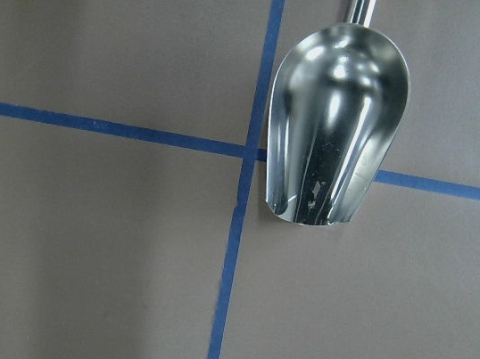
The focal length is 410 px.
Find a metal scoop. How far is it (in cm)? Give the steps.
Pixel: (339, 95)
Opposite edges: (271, 104), (400, 119)
Span in pixels = √((400 - 271)² + (119 - 104)²) = 130 px
Physical span ≈ 9.2 cm
Distance = focal length × physical span / span in pixels = 410 × 9.2 / 130 = 29.0 cm
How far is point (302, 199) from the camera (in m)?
0.319
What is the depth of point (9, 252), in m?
0.331
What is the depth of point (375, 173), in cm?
30.8
